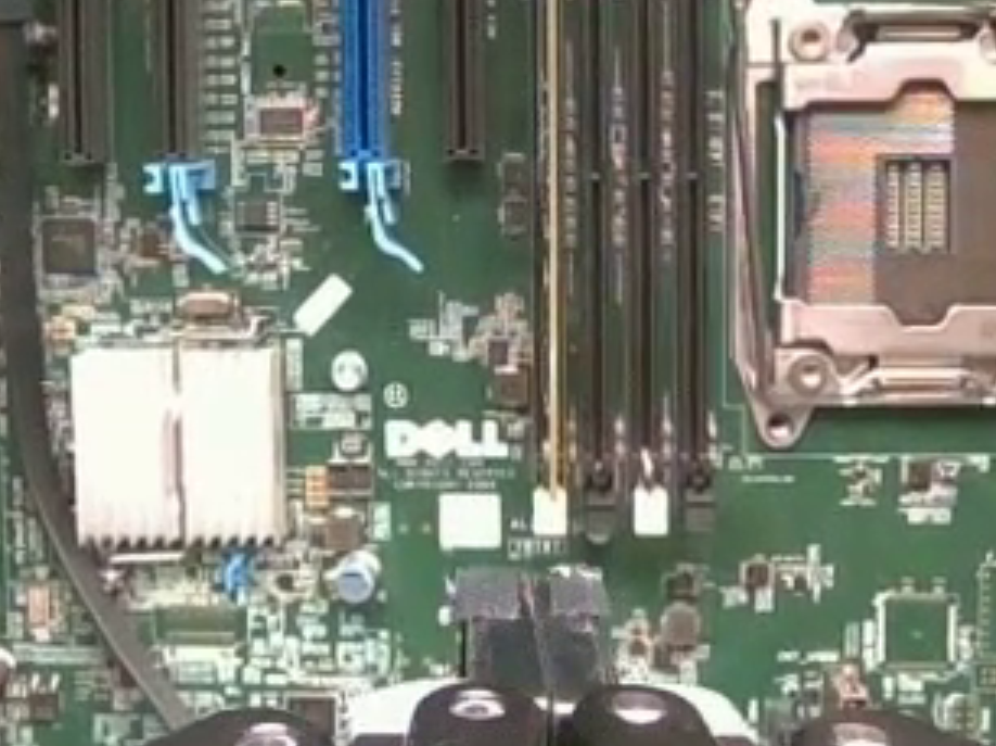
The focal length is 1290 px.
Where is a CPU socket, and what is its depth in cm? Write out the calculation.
Position in the image: (913, 141)
Endpoints: (916, 8), (916, 405)
Span in the image = 405 - 8 = 397 px
Real span ≈ 8.4 cm
Depth = focal length · real span / span in the image = 1290 · 8.4 / 397 = 27.3 cm
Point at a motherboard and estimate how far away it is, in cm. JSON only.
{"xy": [659, 138], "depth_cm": 27.3}
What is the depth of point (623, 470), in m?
0.27
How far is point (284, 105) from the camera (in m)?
0.28
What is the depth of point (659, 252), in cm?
27.4
